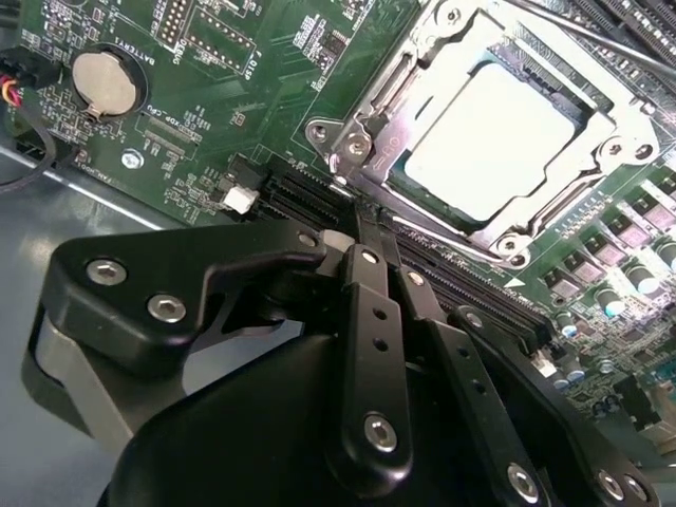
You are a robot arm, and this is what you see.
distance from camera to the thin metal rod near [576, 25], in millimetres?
118 mm.
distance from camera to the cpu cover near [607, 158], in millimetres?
136 mm.
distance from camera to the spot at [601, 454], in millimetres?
83 mm.
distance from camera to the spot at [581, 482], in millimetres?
76 mm.
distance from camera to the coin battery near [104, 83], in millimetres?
131 mm.
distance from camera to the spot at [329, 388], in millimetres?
74 mm.
